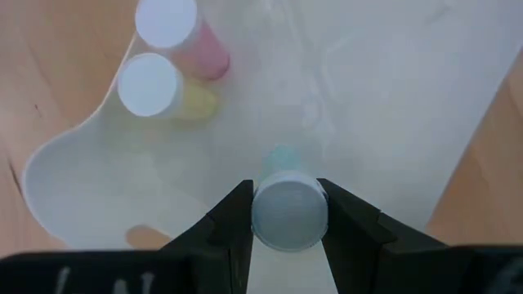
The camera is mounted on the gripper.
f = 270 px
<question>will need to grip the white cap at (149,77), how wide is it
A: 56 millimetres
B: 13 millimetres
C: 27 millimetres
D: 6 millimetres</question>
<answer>C: 27 millimetres</answer>
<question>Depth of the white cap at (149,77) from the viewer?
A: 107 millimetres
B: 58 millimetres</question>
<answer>A: 107 millimetres</answer>
